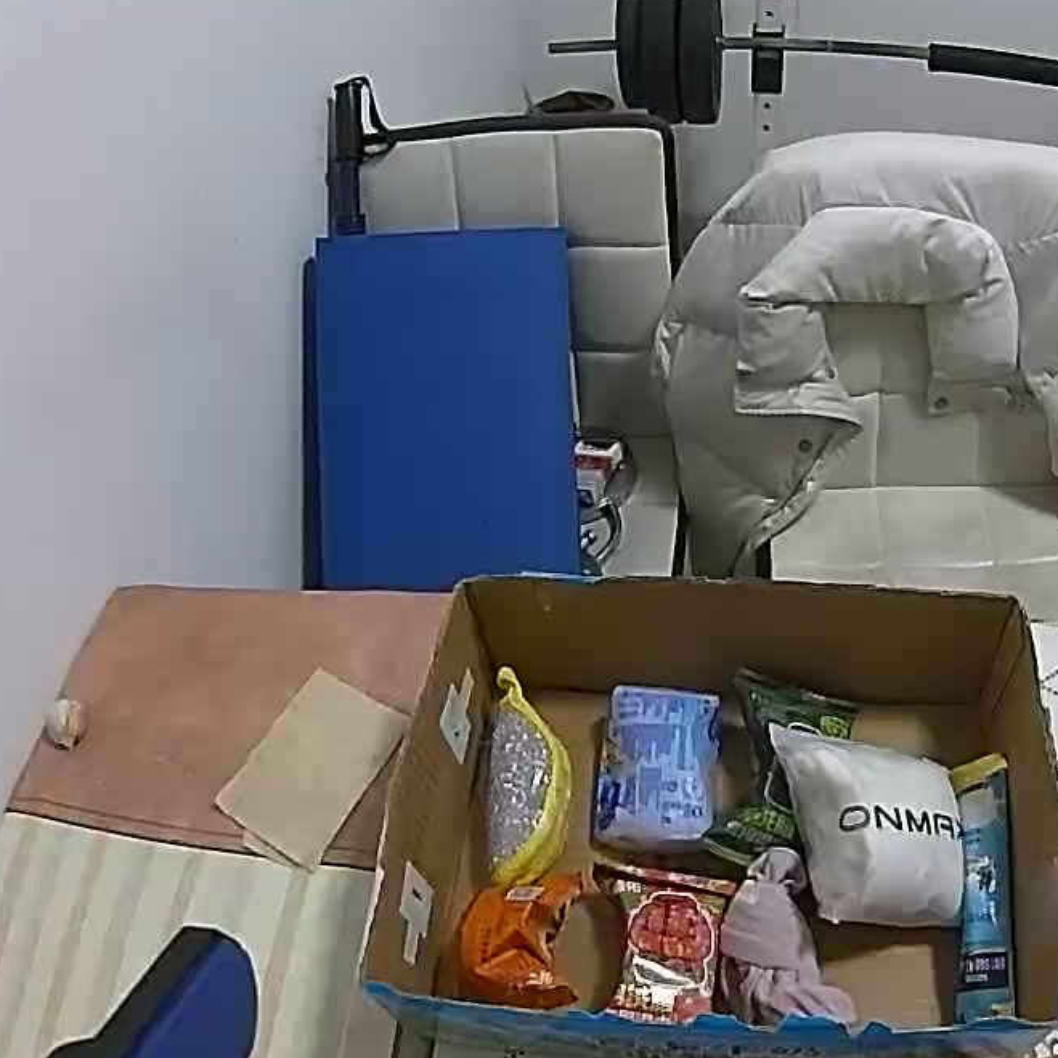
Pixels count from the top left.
Moving sideways at a steady speed, the white pouch would exit the picture slowest by heading which way, right or left?
=> Left
If the wrist rolled 180 degrees so the camera is upside down, would the light blue pack at <655, 787> show up to the left or right of the white pouch?
=> Right
